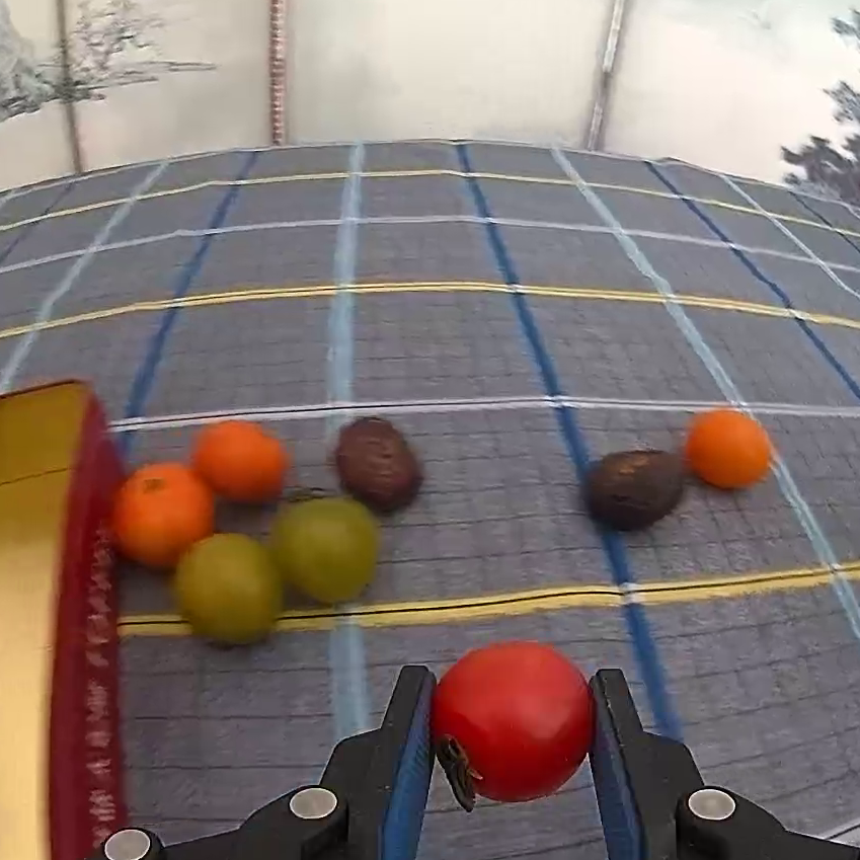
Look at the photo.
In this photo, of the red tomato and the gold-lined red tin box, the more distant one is the gold-lined red tin box.
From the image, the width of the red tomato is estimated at 2.6 centimeters.
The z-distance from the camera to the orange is 25.5 centimeters.
